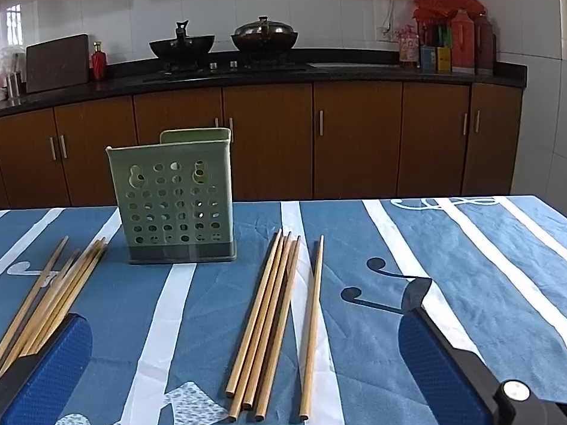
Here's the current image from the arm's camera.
Euclidean the wooden chopstick at pixel [318, 267]–the green perforated utensil holder at pixel [172, 188]: 182 mm
the green perforated utensil holder distance from viewpoint: 395 mm
viewer distance to the wooden chopstick at pixel [318, 267]: 402 mm
the green perforated utensil holder measured width: 129 mm
